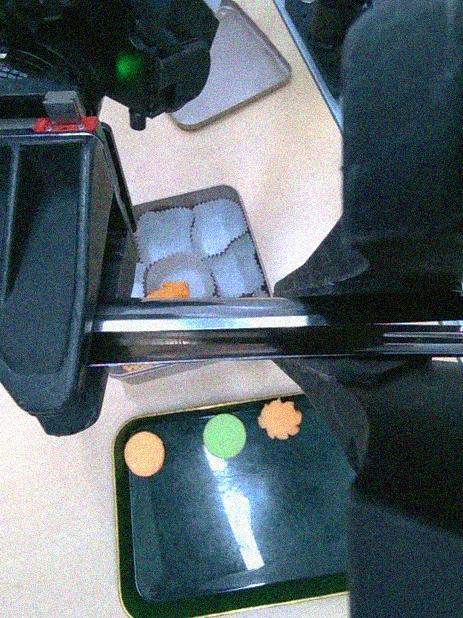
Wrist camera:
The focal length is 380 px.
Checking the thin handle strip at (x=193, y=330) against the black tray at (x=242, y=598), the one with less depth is the thin handle strip.
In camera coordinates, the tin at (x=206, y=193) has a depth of 43 cm.
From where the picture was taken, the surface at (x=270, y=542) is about 36 cm away.
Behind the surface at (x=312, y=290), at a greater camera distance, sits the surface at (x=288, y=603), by 23 cm.
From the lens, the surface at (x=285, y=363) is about 13 cm away.
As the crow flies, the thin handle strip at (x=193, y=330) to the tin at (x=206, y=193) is 35 cm.
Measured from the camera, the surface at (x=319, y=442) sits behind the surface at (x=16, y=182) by 27 cm.
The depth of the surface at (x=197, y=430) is 39 cm.
